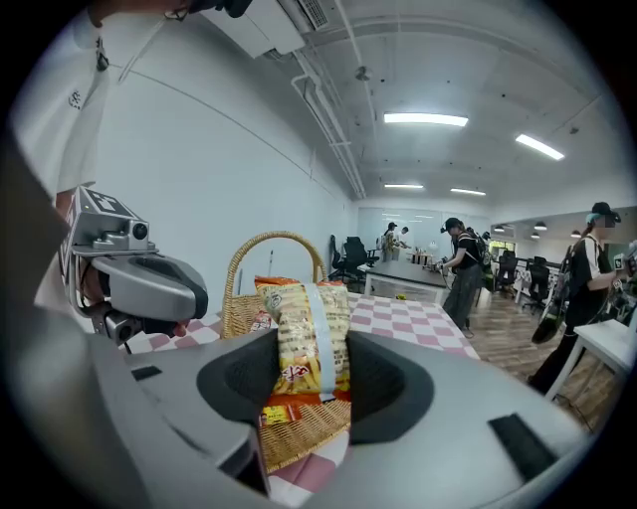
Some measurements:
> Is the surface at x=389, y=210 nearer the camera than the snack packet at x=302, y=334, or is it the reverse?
the snack packet at x=302, y=334
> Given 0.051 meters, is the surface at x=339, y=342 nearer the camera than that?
no
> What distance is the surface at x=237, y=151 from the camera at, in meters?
1.108 meters
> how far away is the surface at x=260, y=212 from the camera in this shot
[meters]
1.498 meters
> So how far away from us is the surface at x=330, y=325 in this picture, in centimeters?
8.4 centimeters
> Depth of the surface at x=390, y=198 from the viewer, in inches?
187.5 inches
